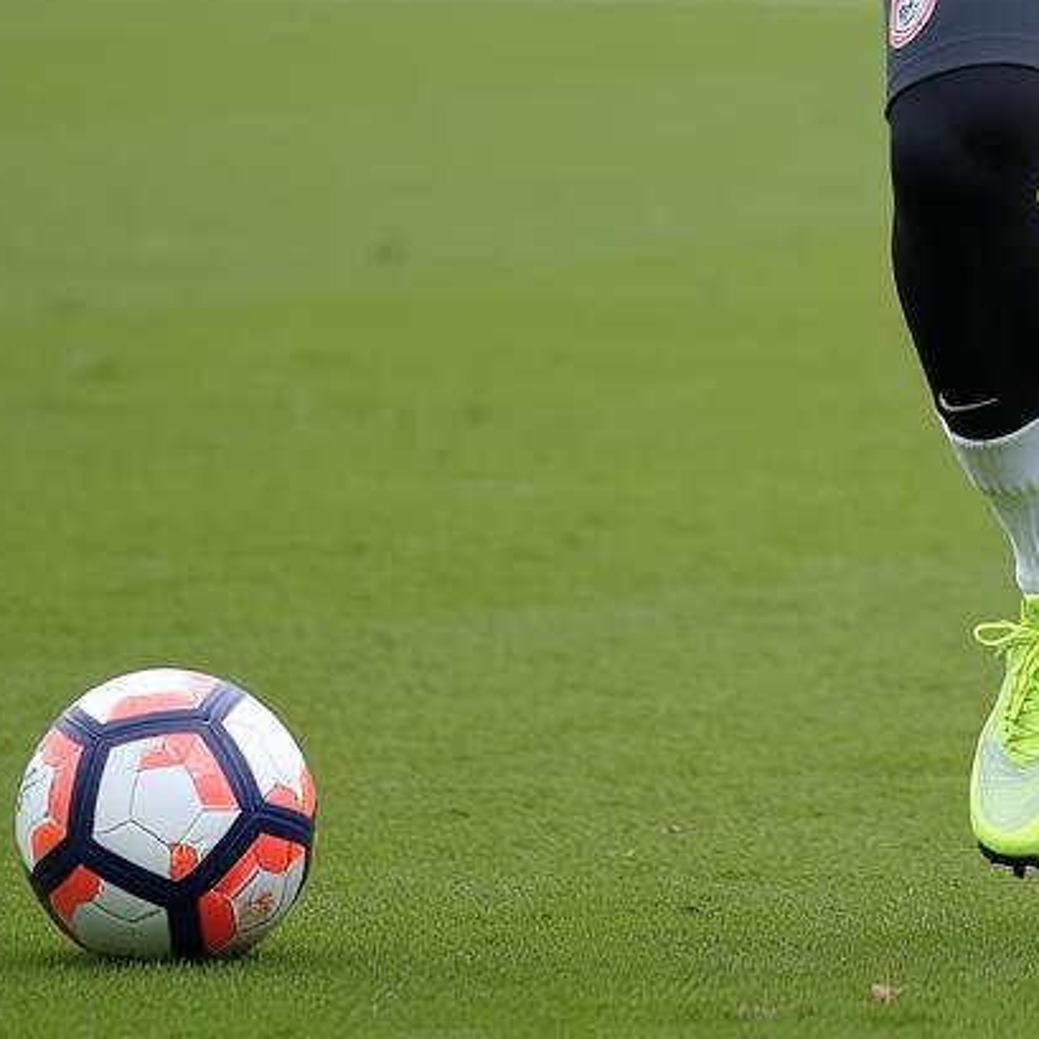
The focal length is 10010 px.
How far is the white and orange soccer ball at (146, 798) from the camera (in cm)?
968.7
